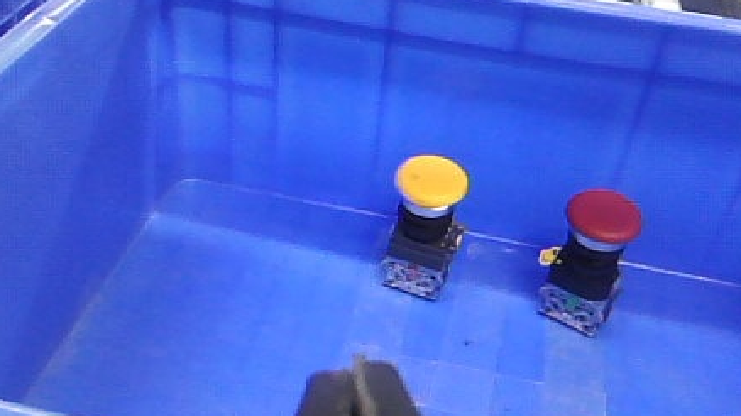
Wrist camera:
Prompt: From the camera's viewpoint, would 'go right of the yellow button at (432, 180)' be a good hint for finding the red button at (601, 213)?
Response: yes

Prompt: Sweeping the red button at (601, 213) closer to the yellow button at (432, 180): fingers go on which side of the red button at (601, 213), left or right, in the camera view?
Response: right

